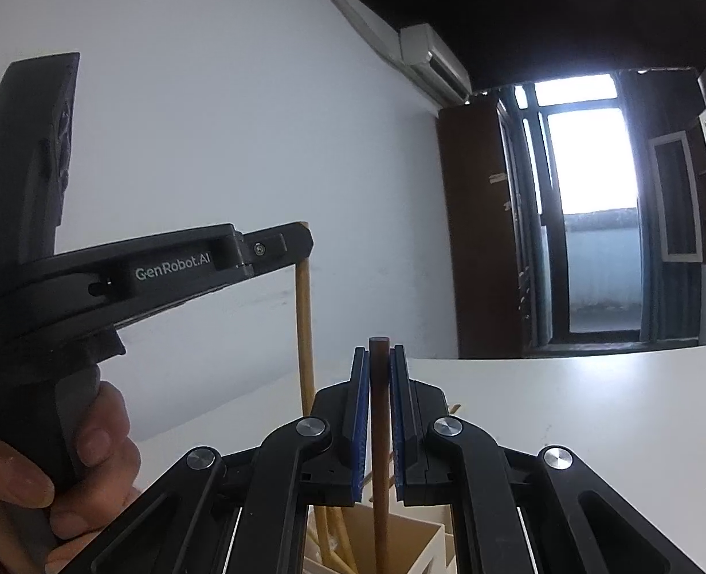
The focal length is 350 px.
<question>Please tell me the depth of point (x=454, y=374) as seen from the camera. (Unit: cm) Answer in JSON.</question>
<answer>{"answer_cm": 75}</answer>
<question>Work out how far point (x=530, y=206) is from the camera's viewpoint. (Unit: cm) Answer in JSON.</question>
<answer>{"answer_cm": 261}</answer>
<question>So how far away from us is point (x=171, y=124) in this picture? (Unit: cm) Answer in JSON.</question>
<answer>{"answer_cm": 72}</answer>
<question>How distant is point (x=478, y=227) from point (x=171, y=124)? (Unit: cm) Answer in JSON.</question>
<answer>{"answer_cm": 182}</answer>
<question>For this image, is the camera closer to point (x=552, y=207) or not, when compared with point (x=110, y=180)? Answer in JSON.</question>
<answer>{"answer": false}</answer>
